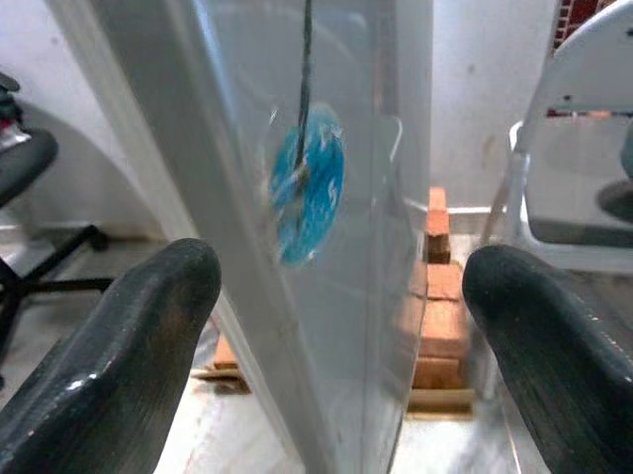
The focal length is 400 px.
- pixel 517,224 farther than pixel 209,286 by: 21 in
- greater camera distance (pixel 186,291, pixel 121,381): pixel 186,291
- pixel 244,439 ↔ pixel 510,207 distance: 27 in
- closest to lens, pixel 244,439 or pixel 620,330: pixel 620,330
- camera depth of pixel 510,207: 24 in
- d(pixel 517,224, pixel 121,381): 26 in
- straight-line distance pixel 620,330 to pixel 209,286: 3 in
